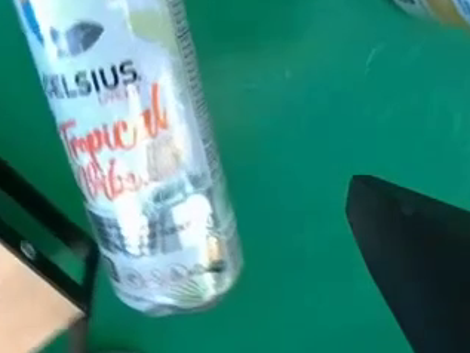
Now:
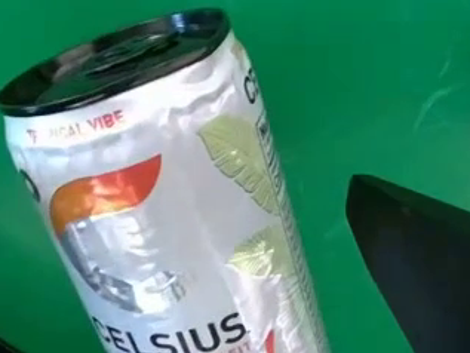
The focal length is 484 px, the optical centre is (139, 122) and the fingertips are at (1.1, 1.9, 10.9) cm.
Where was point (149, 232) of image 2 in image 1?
out of view
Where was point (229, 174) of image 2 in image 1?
out of view
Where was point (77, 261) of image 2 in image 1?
[32, 22]
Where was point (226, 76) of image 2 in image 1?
out of view
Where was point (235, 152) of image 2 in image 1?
out of view
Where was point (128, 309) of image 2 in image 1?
[60, 55]
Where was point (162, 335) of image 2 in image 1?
[82, 74]
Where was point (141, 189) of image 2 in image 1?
out of view
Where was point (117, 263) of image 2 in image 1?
[54, 17]
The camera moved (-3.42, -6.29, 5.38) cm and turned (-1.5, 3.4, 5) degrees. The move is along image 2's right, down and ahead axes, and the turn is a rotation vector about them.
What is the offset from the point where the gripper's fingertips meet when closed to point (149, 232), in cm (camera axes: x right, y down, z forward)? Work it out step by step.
In image 1: out of view, so can't triangulate
Depth ≈ 9.3 cm
Right of the camera = (x - centre x) × depth / focal length = (149 - 139) × 9.3 / 484 = 0.2 cm
Down from the camera = (y - centre y) × depth / focal length = (232 - 122) × 9.3 / 484 = 2.1 cm
From the fingertips = (right, down, depth) - fingertips = (0.2, 2.1, 9.3) - (1.1, 1.9, 10.9) = (-0.9, 0.2, -1.6) cm
Is that point where the fingertips would close? yes
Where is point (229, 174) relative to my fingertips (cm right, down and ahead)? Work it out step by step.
In image 1: out of view, so can't triangulate
Depth ≈ 9.3 cm
Right of the camera = (x - centre x) × depth / focal length = (229 - 139) × 9.3 / 484 = 1.7 cm
Down from the camera = (y - centre y) × depth / focal length = (174 - 122) × 9.3 / 484 = 1.0 cm
From the fingertips = (right, down, depth) - fingertips = (1.7, 1.0, 9.3) - (1.1, 1.9, 10.9) = (0.6, -0.9, -1.6) cm
Is that point where the fingertips would close? maybe
